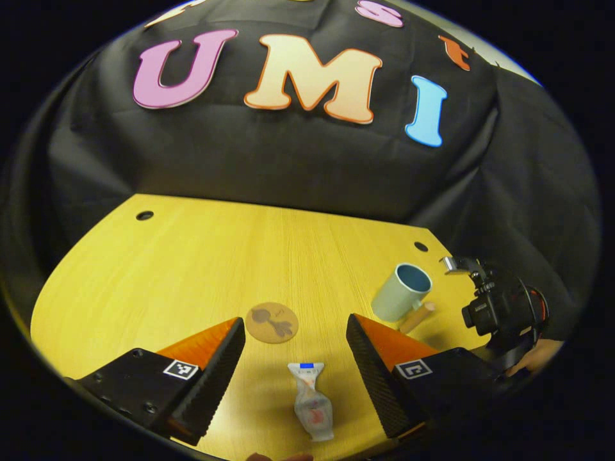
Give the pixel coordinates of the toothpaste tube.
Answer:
(312,403)

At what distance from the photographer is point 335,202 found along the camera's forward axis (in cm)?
64.4

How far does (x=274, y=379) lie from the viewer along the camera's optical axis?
0.193 m

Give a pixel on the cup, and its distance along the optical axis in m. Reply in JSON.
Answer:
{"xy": [401, 301], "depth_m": 0.273}

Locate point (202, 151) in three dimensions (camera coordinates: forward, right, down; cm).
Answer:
(46.0, -27.9, -24.4)

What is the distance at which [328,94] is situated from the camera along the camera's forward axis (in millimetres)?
408

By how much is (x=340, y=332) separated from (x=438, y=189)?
0.691m

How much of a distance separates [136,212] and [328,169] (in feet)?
1.840

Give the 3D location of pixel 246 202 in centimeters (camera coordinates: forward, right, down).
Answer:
(59.7, -18.5, -9.9)

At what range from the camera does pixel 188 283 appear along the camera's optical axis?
29.8 centimetres

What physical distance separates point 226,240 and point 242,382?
32.6 centimetres

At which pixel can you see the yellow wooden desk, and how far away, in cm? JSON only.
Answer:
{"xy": [194, 262], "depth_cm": 34.3}

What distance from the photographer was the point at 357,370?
0.722 feet

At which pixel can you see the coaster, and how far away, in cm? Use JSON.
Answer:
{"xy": [271, 323], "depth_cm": 26.9}

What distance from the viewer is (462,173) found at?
617 mm

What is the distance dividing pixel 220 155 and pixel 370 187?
18.09 inches

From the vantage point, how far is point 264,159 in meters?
0.513

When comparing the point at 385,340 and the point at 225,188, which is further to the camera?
the point at 225,188

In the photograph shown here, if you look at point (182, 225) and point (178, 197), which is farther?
point (178, 197)

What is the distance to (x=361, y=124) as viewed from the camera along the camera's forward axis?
475mm

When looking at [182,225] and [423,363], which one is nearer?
[423,363]
